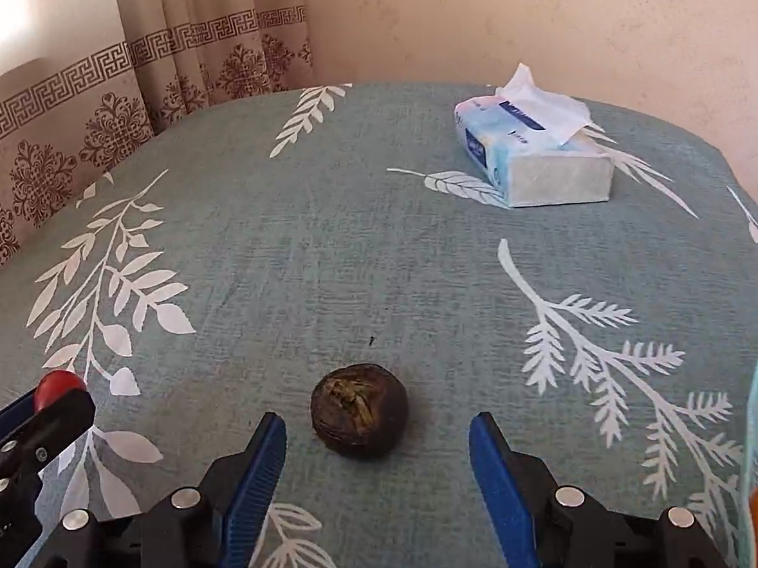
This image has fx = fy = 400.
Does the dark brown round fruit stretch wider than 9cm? no
